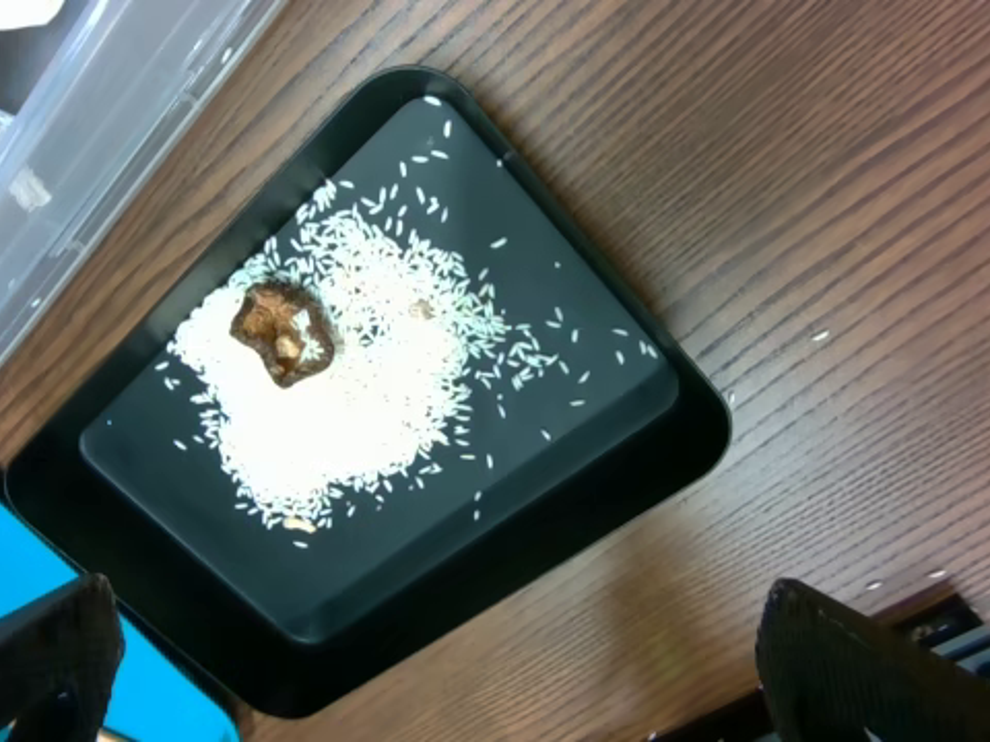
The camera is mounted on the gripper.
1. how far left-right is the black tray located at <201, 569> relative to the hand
About 0.124 metres to the left.
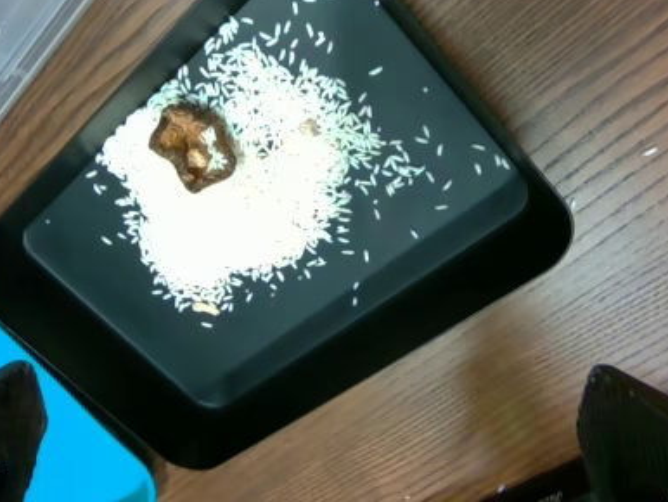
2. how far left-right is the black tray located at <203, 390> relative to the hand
About 0.069 metres to the left.
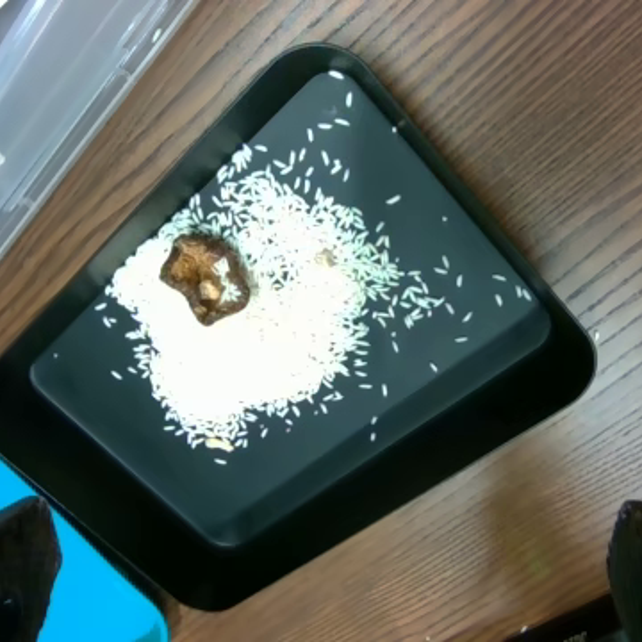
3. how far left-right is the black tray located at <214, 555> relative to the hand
About 0.073 metres to the left.
